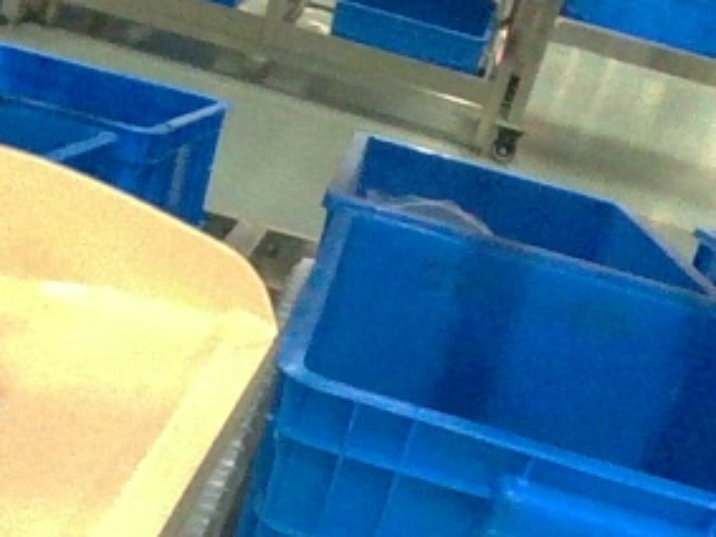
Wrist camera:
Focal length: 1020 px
**Question:** Camera distance of the spot at [67, 79]? No need to be exact.
**Answer:** 1.27m

**Question:** please estimate depth for the spot at [16, 366]
No need to be exact.
**Answer:** 0.39m

**Question:** The spot at [67, 239] vs the spot at [578, 282]: is the first one nearer the camera? (yes/no)
**Answer:** yes

**Question:** Tell me how far it is between the spot at [16, 366] and the spot at [522, 472]. No need to be exact.
**Answer:** 0.22m

**Question:** Quick one: depth of the spot at [423, 449]? No need to be exact.
**Answer:** 0.45m

**Question:** I want to know how far the spot at [145, 474] is from the camera. No need to be exact.
**Answer:** 0.34m

